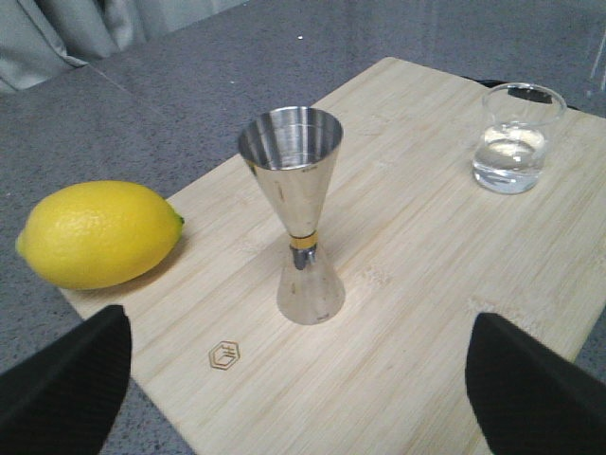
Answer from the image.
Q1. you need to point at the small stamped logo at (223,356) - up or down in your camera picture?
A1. Down

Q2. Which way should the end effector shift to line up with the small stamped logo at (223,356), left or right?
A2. Left

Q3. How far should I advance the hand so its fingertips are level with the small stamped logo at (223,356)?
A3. 11.5cm

